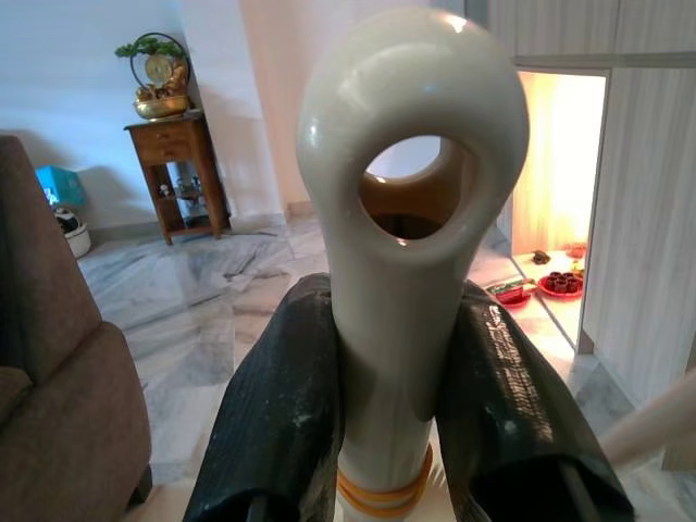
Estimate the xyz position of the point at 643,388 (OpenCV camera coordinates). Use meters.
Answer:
(0.630, 0.279, 0.950)

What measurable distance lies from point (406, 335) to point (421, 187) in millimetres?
23

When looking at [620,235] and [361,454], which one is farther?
[620,235]

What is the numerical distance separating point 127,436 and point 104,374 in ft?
0.477

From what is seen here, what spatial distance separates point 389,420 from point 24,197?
2.950 ft

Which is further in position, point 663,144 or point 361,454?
point 663,144

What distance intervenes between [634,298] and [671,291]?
0.442 feet

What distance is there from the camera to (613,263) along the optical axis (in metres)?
1.024

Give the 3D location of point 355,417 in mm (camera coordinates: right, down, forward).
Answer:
(1, 29, 81)

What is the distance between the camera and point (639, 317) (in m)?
0.933

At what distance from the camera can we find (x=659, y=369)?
880 mm

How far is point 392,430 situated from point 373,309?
0.098 feet

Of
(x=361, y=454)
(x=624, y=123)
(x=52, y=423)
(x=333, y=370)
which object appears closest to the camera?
(x=333, y=370)

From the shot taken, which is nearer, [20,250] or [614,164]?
[20,250]

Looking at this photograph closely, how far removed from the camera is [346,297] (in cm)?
6.8

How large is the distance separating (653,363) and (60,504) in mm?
1128

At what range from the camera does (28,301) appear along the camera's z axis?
0.752 meters

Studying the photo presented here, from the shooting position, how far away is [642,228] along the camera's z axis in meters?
0.899

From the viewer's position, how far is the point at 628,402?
41.80 inches

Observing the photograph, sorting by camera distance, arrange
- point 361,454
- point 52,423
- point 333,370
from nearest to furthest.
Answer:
point 333,370 → point 361,454 → point 52,423

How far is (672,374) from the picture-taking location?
0.835 metres

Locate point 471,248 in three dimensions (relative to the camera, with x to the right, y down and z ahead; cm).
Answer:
(1.8, -0.2, 6.6)

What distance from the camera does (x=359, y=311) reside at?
0.067 meters
